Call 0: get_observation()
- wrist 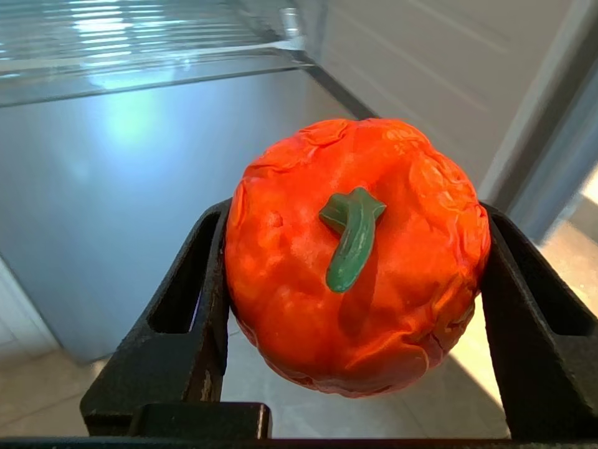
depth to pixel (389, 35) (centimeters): 45.6
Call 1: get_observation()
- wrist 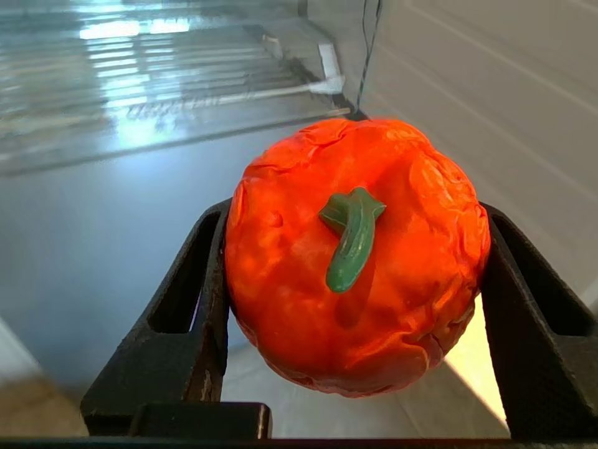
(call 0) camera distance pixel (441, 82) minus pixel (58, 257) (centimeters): -44.5
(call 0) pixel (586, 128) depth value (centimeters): 32.2
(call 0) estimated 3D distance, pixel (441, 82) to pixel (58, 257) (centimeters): 80.3
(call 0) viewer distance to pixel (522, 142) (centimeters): 35.4
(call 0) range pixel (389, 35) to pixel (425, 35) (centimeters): 5.6
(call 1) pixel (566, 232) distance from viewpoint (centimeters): 31.7
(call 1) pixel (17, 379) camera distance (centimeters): 97.8
